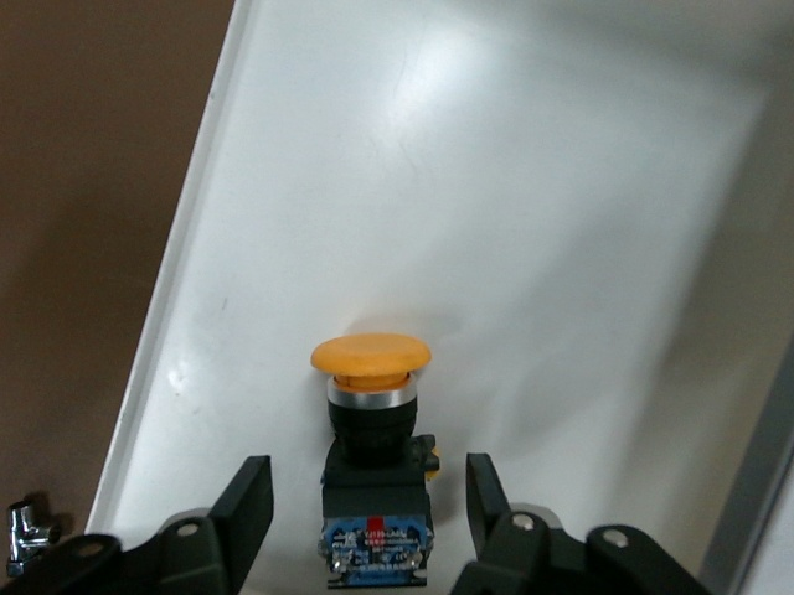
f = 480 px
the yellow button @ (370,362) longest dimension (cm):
3.7
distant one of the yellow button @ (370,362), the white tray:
white tray
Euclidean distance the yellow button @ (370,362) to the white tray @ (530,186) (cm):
8.8
